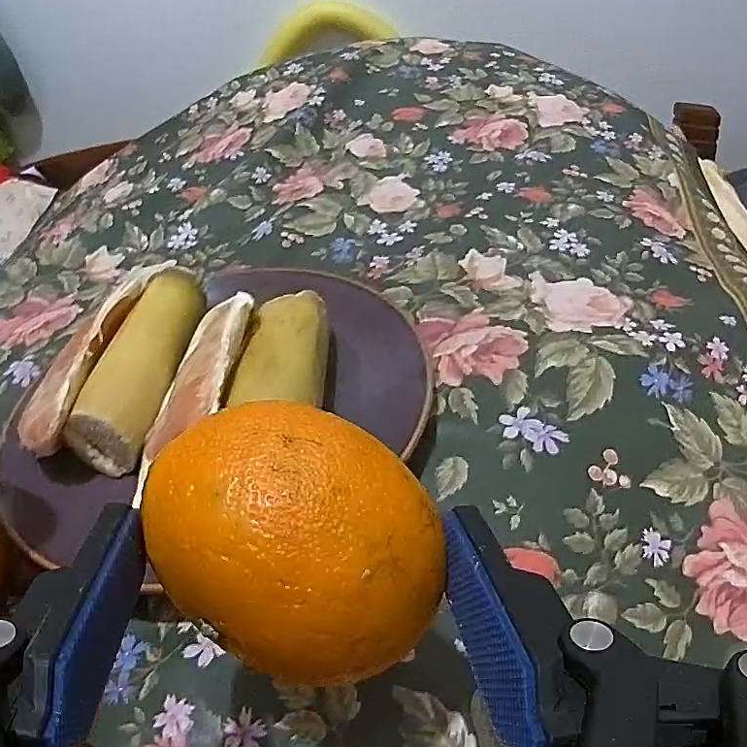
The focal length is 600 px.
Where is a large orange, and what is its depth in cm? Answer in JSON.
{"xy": [291, 532], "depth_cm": 9.3}
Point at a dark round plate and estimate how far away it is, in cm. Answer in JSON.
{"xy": [377, 373], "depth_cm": 24.5}
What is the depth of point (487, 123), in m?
0.46
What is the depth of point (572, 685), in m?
0.07
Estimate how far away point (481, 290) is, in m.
0.30
